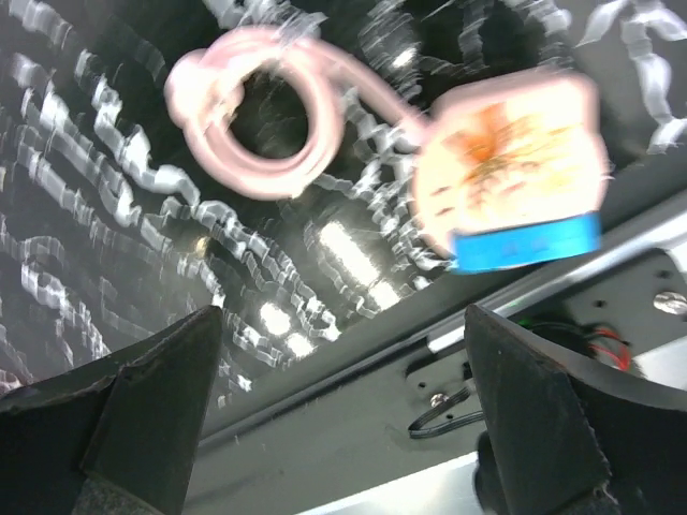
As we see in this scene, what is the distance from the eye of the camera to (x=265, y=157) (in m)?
0.28

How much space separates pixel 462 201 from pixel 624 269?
15.9cm

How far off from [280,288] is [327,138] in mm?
123

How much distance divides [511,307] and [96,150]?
0.32m

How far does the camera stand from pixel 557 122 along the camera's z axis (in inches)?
6.24

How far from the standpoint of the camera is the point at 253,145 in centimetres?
27.4

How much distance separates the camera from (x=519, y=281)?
12.16 inches

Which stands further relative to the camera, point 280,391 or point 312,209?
point 280,391

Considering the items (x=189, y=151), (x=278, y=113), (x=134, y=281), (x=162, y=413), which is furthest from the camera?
(x=134, y=281)

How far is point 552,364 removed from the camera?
0.09 meters

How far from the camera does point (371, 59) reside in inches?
9.43

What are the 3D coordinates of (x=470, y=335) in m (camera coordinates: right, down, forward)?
(0.043, 0.026, 0.146)

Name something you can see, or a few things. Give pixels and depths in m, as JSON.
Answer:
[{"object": "pink plug", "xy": [505, 172], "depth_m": 0.171}]

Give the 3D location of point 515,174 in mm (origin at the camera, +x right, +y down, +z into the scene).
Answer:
(68, -36, 170)

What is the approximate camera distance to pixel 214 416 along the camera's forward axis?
412mm

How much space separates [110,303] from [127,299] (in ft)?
0.06

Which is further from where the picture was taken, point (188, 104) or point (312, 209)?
point (312, 209)

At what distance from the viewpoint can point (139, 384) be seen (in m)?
0.09
